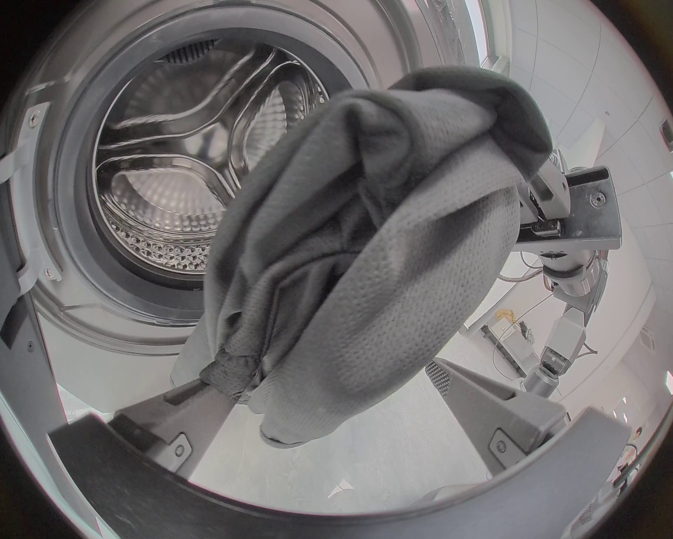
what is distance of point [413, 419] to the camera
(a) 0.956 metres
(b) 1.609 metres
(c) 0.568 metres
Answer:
c
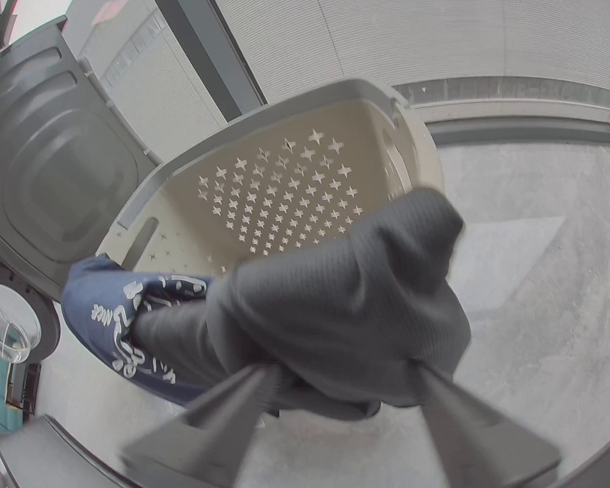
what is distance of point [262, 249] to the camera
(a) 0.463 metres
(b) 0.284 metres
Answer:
a
